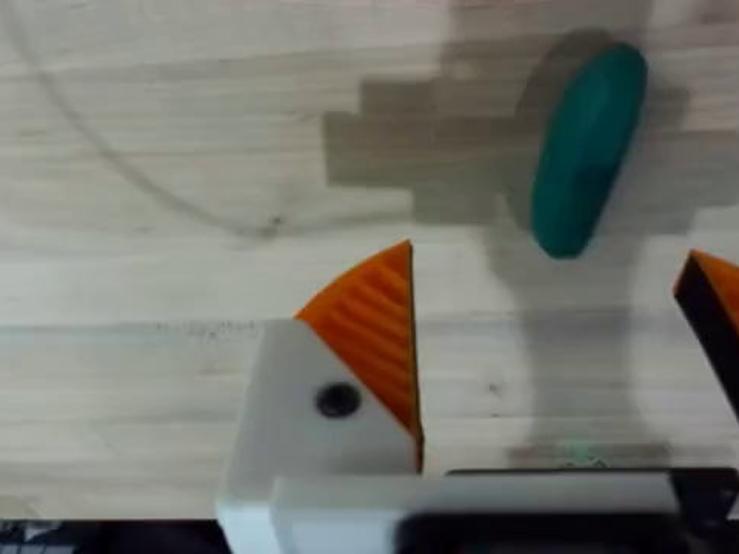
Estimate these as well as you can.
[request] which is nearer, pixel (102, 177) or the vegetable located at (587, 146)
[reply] the vegetable located at (587, 146)
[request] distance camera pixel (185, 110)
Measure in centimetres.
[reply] 24.0 cm
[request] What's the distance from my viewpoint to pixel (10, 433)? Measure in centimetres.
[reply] 34.8 cm
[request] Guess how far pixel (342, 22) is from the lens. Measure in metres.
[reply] 0.217 m
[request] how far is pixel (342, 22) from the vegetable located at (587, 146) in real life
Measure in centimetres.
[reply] 10.4 cm
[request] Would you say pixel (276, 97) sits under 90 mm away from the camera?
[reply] no
